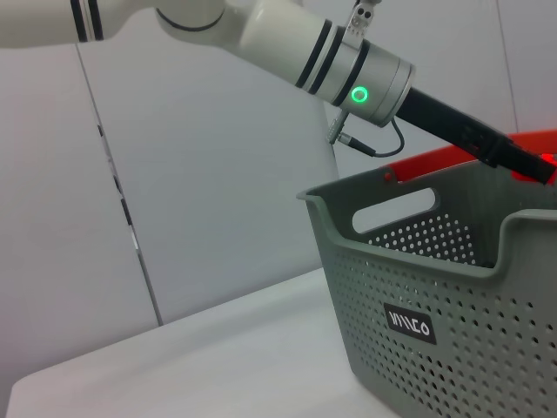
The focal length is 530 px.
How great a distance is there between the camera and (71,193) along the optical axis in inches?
32.28

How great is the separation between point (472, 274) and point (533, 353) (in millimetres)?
52

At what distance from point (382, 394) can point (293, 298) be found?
36.3cm

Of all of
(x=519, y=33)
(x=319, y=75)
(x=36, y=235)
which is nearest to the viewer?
(x=319, y=75)

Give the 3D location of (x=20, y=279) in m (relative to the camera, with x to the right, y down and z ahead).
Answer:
(-0.400, 0.104, 0.809)

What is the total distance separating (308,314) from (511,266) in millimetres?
487

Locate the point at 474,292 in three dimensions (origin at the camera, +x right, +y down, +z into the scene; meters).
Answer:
(0.113, 0.048, 0.313)

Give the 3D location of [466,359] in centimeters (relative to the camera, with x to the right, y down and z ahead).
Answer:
(11.7, 9.5, 34.0)

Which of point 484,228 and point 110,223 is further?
point 110,223

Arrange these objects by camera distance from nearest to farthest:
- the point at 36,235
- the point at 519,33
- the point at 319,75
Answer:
1. the point at 319,75
2. the point at 519,33
3. the point at 36,235

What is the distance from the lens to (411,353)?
0.400m

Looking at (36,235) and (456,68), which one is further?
(36,235)

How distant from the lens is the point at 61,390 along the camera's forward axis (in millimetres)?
703

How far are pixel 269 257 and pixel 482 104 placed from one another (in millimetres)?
436

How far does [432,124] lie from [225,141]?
471 millimetres

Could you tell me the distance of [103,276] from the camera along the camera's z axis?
2.779ft

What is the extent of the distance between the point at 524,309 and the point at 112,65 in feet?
2.356

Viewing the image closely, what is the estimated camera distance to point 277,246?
0.932 metres

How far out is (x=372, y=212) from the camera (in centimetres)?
90.3

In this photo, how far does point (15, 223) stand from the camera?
2.622ft

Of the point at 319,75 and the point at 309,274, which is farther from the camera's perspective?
the point at 309,274

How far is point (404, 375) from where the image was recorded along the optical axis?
42.1cm

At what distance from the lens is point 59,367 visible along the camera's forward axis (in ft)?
2.607
